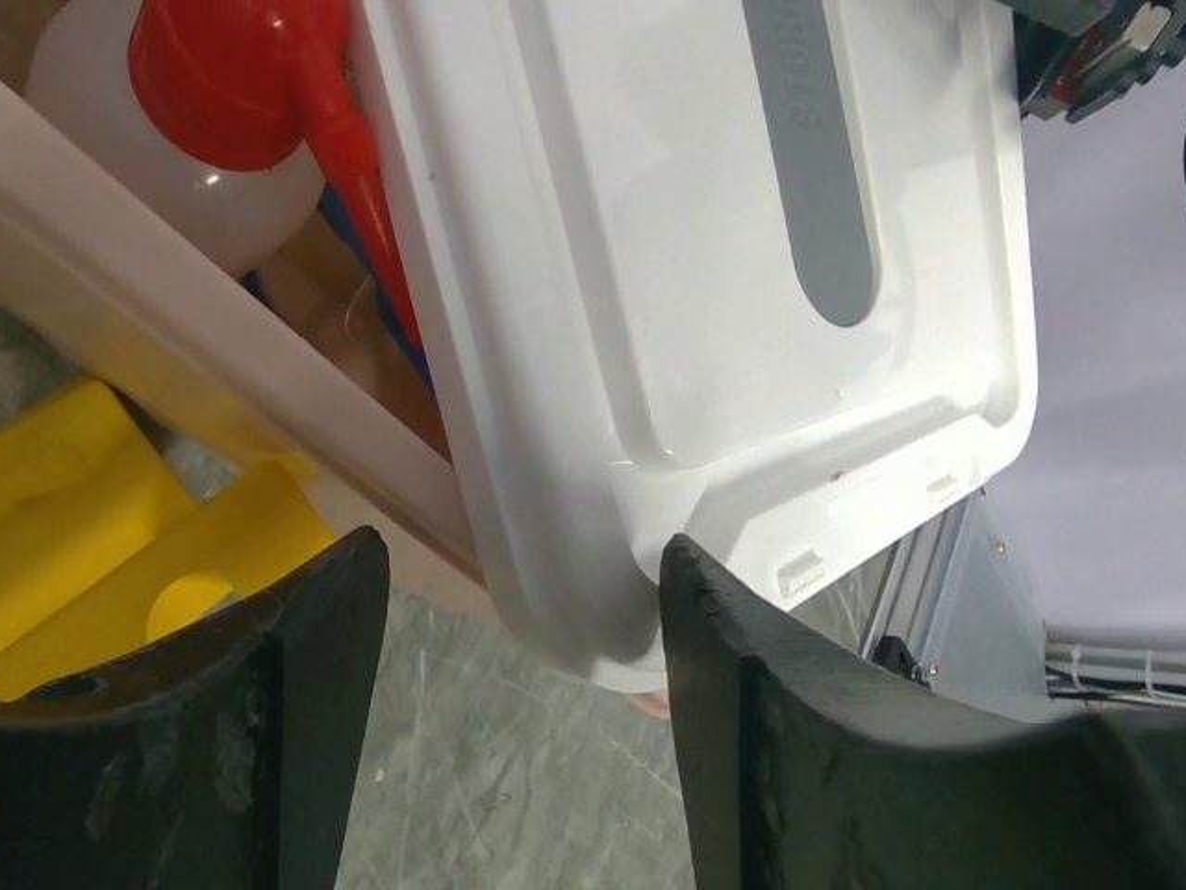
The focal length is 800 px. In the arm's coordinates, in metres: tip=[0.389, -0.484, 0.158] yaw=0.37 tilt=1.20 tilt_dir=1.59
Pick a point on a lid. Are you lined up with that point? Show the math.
Lid: pixel (705, 184)
Going straight down, the gripper lands at: (520, 544)
Error right in the image ~ 0.028 m
Error up in the image ~ 0.072 m
Image right, in the arm's axes = (cos(yaw), sin(yaw)) = (cos(0.37), sin(0.37)) = (0.932, 0.362)
Image up, in the arm's axes = (-sin(yaw), cos(yaw)) = (-0.362, 0.932)
Move = error right * image right + error up * image up = 0.028 * (0.932, 0.362) + 0.072 * (-0.362, 0.932) = (0.000, 0.077) m
Goal = tip + move = (0.389, -0.484) + (0.000, 0.077) = (0.389, -0.407) m
Length of the move = sqrt(0.000**2 + 0.077**2) = 0.077 m
Lined up (within 0.02 m)? 0.077 >= 0.02, so no
